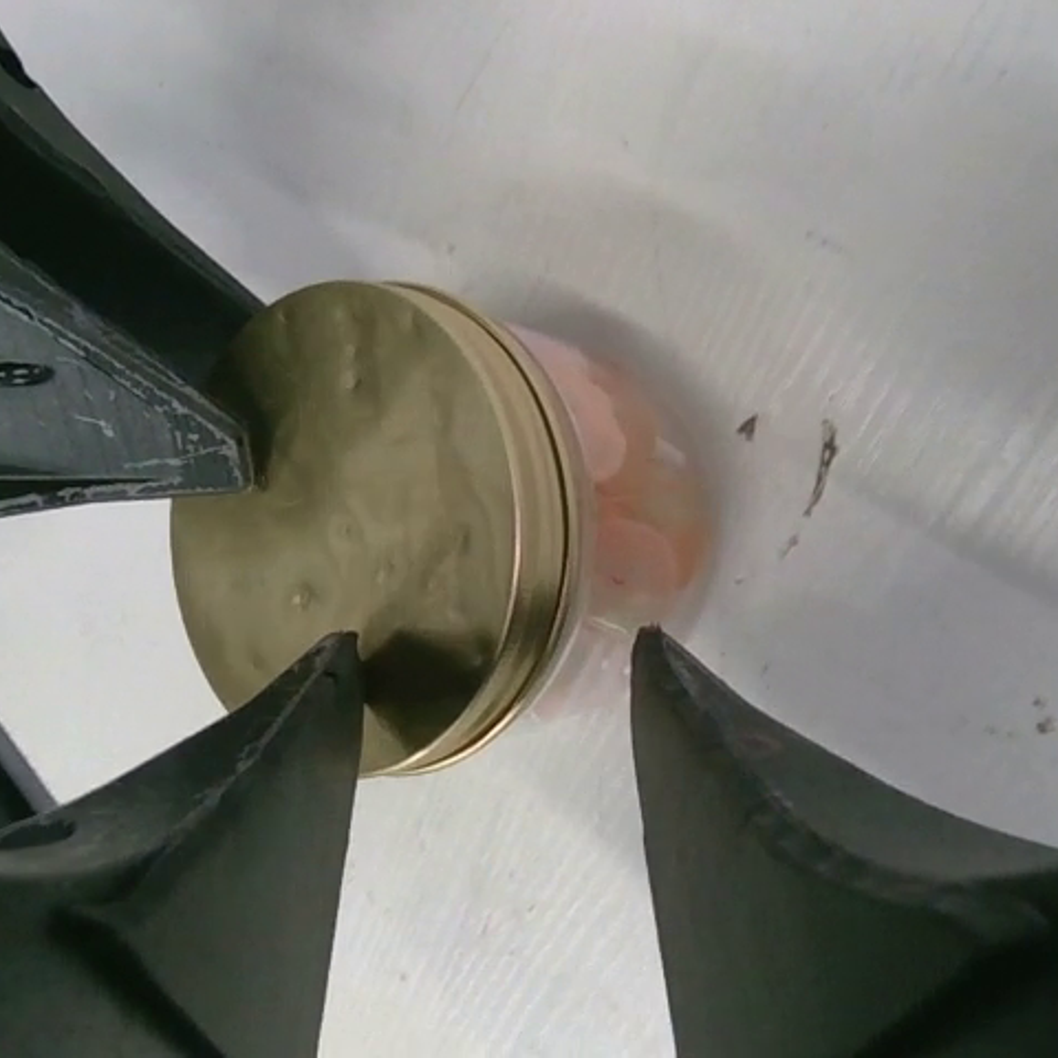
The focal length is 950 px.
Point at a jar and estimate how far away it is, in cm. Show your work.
Pixel: (468, 523)
Opposite edges: (368, 705), (522, 329)
Apparent size = √((522 − 368)² + (705 − 329)²) = 406 px
Real size ≈ 6.5 cm
Depth = focal length × real size ÷ apparent size = 950 × 6.5 ÷ 406 = 15.2 cm
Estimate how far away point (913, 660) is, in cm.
16.5
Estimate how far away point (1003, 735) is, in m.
0.157
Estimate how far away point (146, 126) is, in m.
0.292
